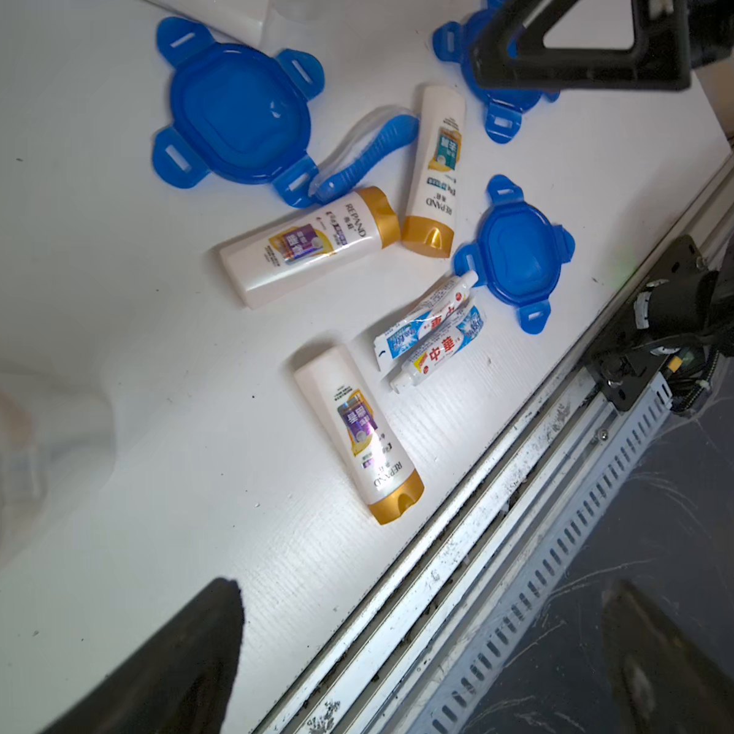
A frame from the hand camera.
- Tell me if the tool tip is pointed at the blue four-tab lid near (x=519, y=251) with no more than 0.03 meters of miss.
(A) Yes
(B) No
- B
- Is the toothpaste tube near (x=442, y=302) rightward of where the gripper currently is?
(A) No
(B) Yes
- B
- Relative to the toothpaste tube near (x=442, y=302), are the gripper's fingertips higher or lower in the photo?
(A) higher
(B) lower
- B
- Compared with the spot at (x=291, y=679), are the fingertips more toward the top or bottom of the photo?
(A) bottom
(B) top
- B
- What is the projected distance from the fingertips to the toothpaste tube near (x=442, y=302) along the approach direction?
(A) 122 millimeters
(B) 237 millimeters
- B
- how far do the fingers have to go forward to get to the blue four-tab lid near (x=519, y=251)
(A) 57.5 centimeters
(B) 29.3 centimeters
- B
